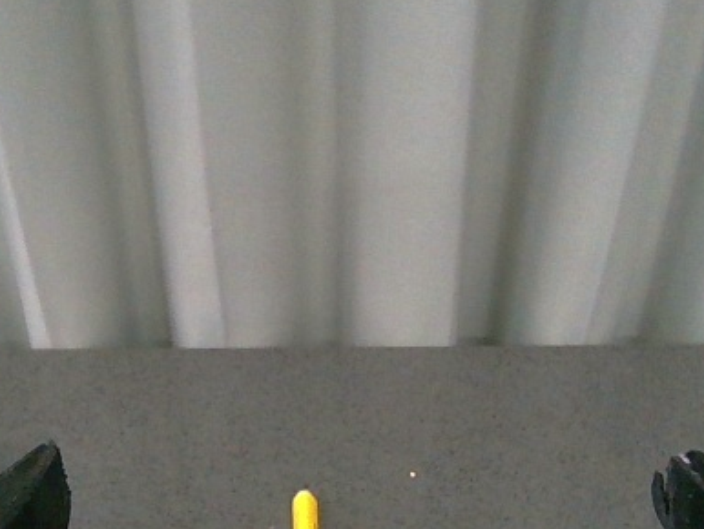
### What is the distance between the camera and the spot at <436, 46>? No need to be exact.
The depth is 53 cm.

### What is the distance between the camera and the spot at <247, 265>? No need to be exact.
The depth is 61 cm.

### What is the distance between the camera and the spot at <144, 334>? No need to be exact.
The depth is 68 cm.

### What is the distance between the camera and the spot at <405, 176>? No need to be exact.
The depth is 58 cm.

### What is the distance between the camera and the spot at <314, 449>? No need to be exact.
The depth is 51 cm.

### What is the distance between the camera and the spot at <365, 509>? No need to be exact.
The depth is 46 cm.

